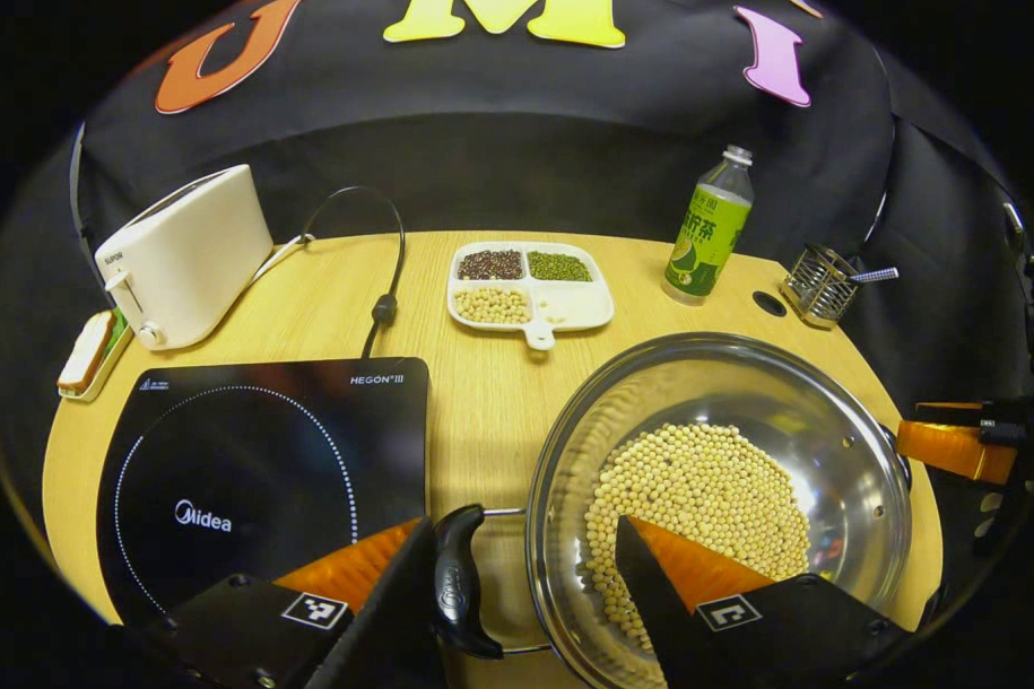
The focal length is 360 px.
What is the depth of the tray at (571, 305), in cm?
35.6
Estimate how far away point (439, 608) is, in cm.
11.0
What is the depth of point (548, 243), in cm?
41.1
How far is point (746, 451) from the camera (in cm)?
23.8
